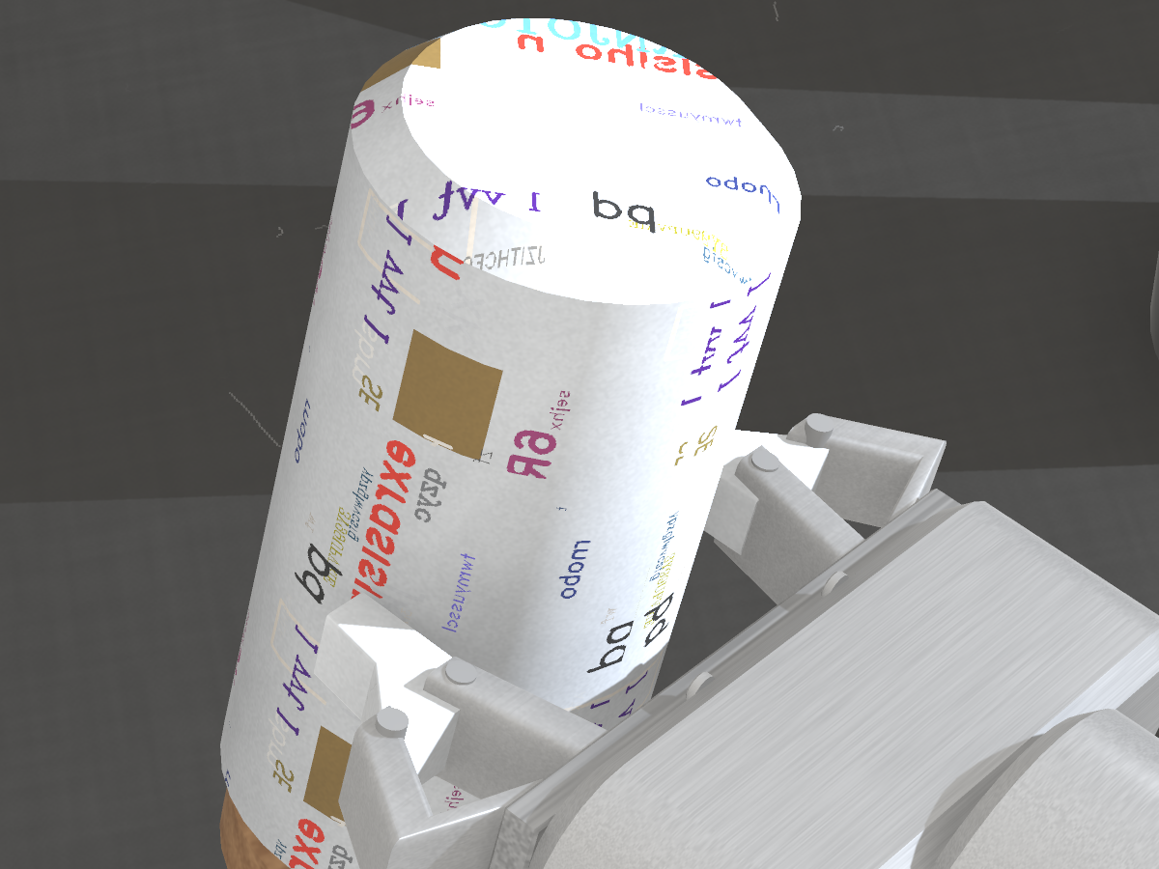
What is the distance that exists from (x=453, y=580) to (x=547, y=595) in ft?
0.04

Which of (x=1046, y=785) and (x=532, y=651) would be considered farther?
(x=532, y=651)

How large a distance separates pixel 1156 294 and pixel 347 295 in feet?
1.62

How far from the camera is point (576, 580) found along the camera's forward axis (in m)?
0.52

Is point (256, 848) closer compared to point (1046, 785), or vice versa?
point (1046, 785)

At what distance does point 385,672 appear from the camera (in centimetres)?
51.2

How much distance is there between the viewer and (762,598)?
0.93m

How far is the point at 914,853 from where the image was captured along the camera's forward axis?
49.1cm

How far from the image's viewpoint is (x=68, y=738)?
0.91 metres

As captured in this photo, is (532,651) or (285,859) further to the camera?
(285,859)

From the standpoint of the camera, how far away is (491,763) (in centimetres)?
51.2

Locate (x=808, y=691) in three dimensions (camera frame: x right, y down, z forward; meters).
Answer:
(0.032, 0.036, 0.509)

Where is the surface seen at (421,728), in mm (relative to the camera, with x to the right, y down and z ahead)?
(-22, 41, 505)

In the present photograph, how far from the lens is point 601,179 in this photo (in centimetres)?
49.6

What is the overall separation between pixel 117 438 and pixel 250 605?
410mm

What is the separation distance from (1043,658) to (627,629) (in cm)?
6.1

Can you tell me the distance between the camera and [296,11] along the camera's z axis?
3.469ft

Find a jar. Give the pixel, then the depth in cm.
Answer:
(506, 392), 49.5 cm
